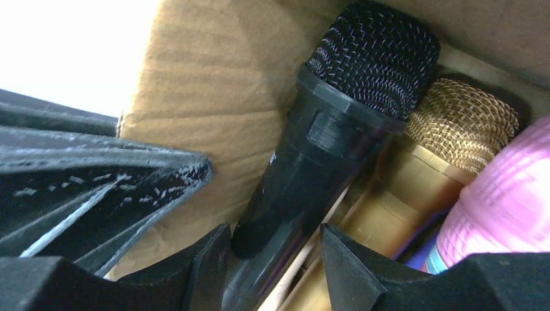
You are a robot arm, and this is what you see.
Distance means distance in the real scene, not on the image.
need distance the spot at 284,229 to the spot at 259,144 4.0cm
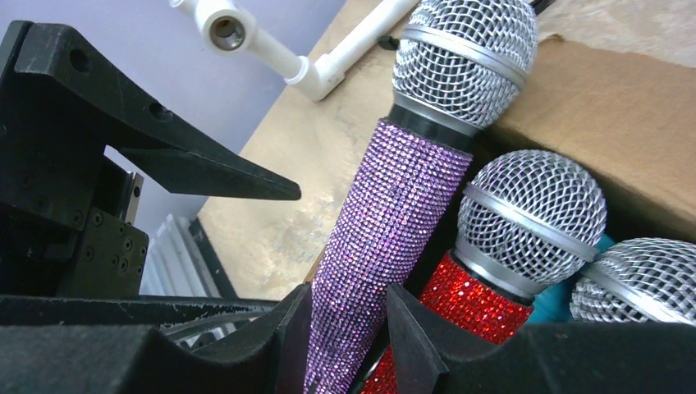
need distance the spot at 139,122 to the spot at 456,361 14.6cm
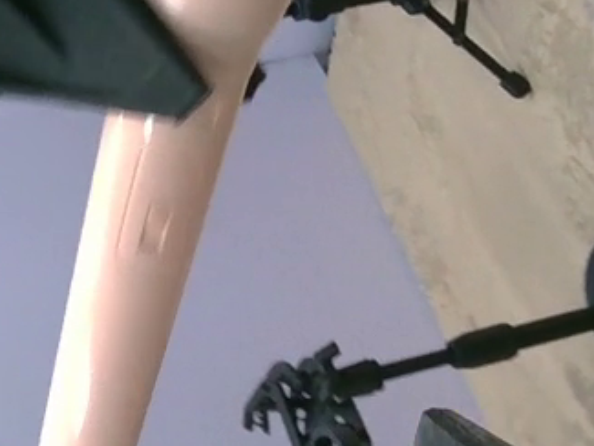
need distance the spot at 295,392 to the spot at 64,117 60.4cm
